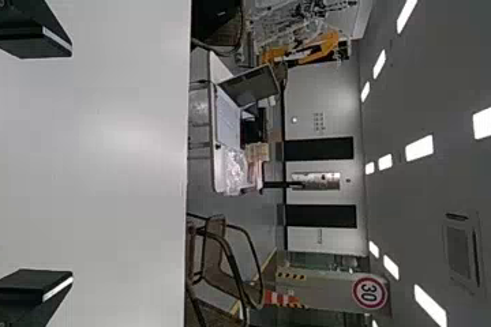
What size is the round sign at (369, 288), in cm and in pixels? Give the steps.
Real span ~ 42.3 cm
Opposite edges: (369, 277), (369, 308)
Span in pixels = 308 - 277 = 31 px
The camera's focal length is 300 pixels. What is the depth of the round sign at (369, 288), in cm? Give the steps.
Distance from the camera = focal length * real span / span in pixels = 300 * 42.3 / 31 = 409.4 cm
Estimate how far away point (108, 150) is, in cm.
43.4
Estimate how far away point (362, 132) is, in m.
8.311
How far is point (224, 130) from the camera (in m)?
1.313
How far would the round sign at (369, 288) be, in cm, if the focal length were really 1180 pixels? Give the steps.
Distance from the camera = focal length * real span / span in pixels = 1180 * 42.3 / 31 = 1610.1 cm
